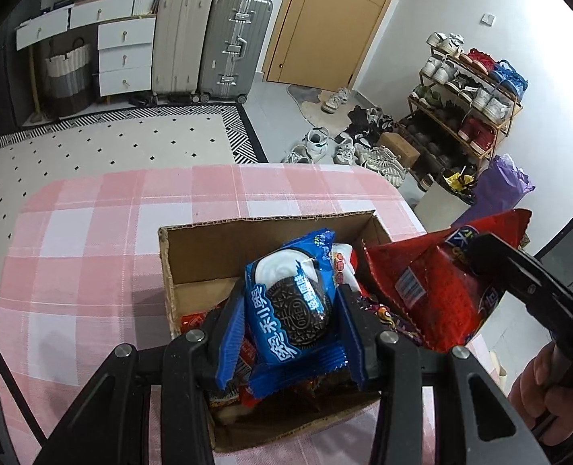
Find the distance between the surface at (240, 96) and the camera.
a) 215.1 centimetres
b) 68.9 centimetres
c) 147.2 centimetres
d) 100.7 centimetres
c) 147.2 centimetres
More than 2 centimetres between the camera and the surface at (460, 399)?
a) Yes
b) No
a) Yes
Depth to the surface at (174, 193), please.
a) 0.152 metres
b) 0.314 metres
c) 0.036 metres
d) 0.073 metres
b) 0.314 metres
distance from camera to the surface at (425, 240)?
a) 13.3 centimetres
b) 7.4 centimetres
a) 13.3 centimetres
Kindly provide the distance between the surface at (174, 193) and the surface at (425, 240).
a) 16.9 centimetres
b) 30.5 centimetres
b) 30.5 centimetres
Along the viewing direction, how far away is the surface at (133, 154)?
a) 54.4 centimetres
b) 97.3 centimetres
b) 97.3 centimetres
